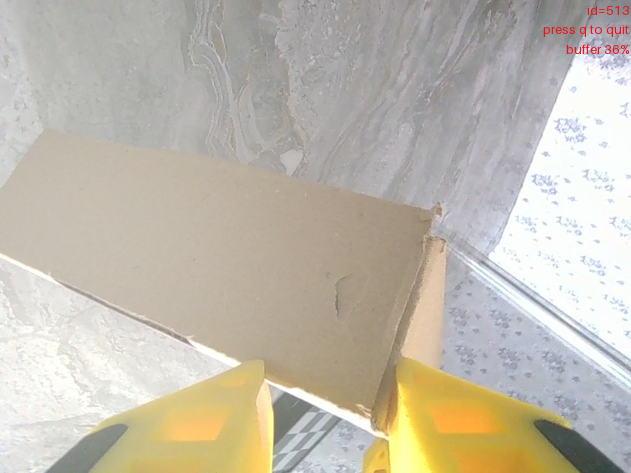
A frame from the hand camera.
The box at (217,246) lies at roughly 11.1 centimetres from the camera.
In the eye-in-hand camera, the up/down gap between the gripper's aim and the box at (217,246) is 2.1 centimetres up.
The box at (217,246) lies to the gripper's left.
